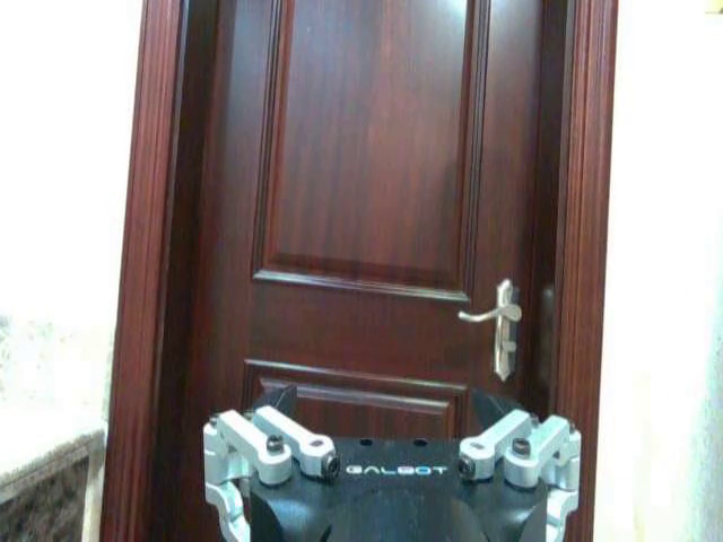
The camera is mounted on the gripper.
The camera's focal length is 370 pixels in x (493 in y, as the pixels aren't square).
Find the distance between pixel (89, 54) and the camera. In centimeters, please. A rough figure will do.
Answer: Close to 68cm.
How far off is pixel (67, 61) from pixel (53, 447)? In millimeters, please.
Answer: The distance is about 530mm.
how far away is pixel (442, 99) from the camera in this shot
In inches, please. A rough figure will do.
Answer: Roughly 29in from the viewpoint.
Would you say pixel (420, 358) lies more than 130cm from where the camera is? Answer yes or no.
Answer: no
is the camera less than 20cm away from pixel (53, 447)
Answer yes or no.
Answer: no
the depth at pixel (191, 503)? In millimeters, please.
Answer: Looks like 729mm.
